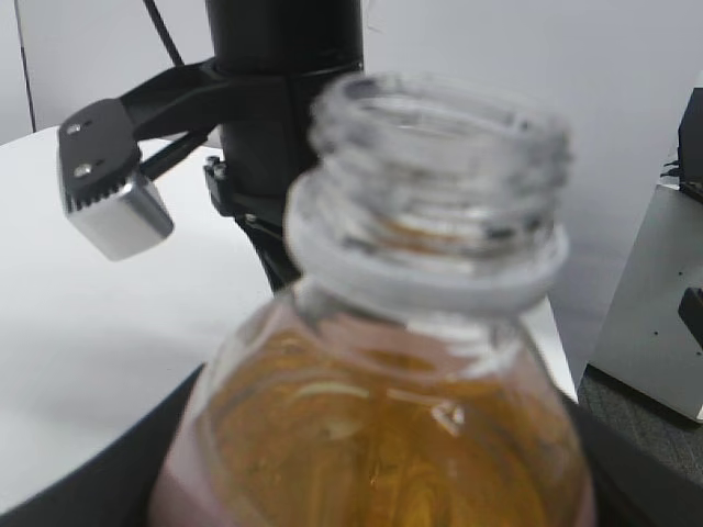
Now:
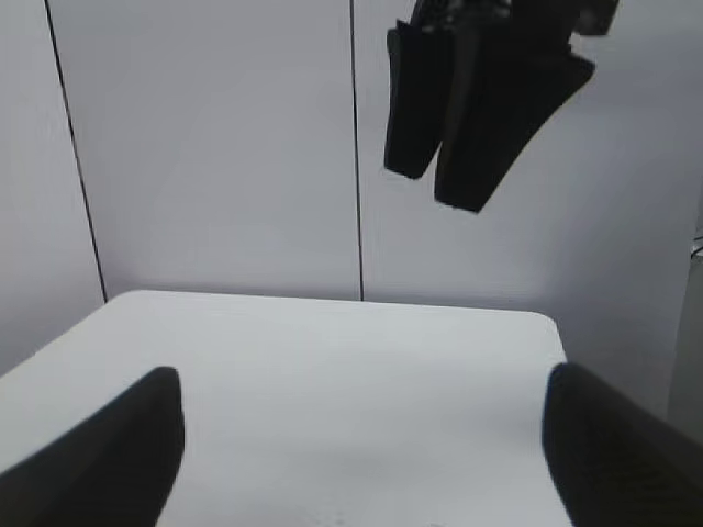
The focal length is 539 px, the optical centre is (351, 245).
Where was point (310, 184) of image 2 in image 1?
hidden
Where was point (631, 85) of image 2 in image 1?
out of view
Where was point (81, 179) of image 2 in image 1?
out of view
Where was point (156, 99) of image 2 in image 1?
out of view
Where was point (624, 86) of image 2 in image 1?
out of view
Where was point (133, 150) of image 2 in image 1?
out of view
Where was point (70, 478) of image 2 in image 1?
on the gripper
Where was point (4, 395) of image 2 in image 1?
out of view
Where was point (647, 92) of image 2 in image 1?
out of view
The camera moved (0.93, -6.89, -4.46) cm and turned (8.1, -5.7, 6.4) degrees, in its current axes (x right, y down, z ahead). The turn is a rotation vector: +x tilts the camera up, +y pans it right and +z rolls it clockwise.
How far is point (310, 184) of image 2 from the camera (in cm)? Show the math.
In image 1: hidden, so can't triangulate
Depth by eye ≈ 65.9 cm
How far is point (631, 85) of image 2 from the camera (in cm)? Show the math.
In image 1: out of view, so can't triangulate
Depth by eye ≈ 54.5 cm
